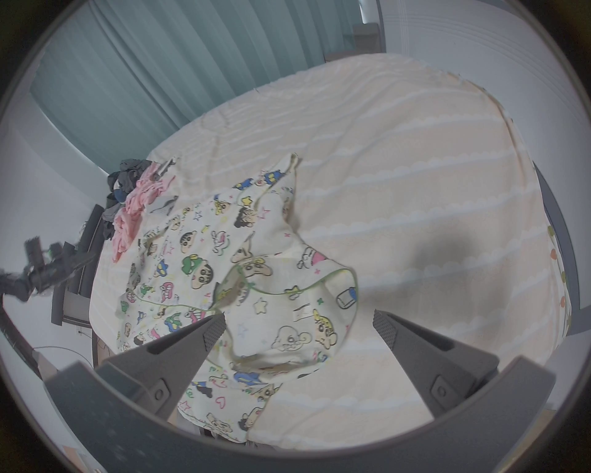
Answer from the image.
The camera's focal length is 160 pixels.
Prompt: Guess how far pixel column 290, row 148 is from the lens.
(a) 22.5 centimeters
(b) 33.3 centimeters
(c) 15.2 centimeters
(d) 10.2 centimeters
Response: b

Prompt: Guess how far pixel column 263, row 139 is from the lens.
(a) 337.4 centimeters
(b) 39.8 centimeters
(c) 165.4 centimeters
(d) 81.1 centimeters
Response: b

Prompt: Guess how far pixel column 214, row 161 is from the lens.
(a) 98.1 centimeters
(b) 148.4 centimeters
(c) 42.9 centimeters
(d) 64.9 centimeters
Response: c

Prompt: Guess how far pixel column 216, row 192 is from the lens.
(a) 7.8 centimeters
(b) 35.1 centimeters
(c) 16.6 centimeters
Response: b

